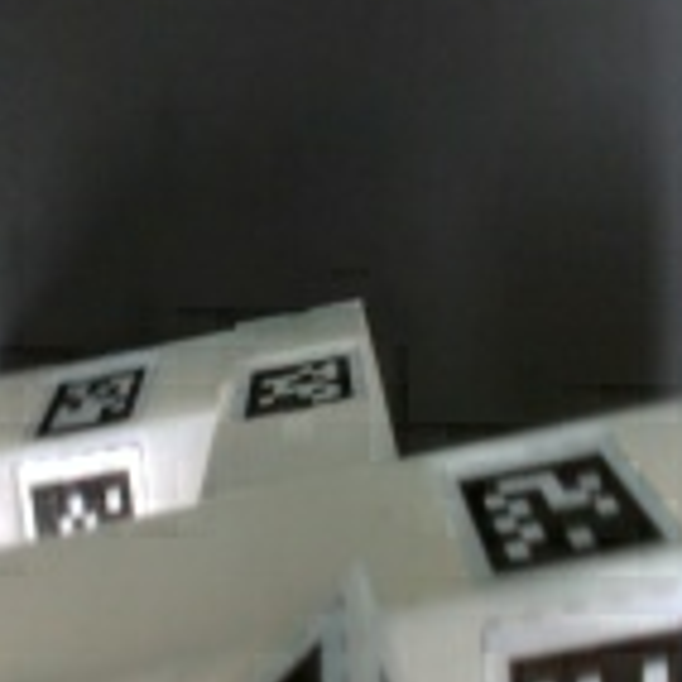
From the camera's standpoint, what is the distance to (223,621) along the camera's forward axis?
3.64 inches

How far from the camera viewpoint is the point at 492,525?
100mm

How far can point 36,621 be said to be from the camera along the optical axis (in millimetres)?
98

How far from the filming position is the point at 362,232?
192 mm

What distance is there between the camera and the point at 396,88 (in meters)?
0.189

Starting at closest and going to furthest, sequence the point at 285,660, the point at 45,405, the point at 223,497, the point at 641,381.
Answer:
the point at 285,660 < the point at 223,497 < the point at 45,405 < the point at 641,381

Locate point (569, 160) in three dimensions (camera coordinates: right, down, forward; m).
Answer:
(0.057, -0.025, 0.193)

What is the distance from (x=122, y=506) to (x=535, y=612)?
0.102 metres

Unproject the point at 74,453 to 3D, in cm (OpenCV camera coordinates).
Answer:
(-5.8, 1.4, 16.1)

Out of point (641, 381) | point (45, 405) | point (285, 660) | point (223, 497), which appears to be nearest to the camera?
point (285, 660)

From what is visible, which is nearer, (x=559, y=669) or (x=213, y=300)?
(x=559, y=669)

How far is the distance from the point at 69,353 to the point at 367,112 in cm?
8.3

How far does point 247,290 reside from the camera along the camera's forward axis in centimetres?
19.3

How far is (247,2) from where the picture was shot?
0.604 feet

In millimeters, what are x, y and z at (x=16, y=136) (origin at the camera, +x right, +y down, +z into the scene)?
(-80, -28, 185)

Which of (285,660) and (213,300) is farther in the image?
(213,300)

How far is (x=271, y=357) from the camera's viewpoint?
0.172 m

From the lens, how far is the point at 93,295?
190 mm

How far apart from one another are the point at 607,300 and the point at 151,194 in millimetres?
117

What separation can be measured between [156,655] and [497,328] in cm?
12.7

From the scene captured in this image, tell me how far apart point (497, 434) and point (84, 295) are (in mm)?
109

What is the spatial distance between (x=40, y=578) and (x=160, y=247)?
0.090m

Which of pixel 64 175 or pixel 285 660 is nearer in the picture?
pixel 285 660
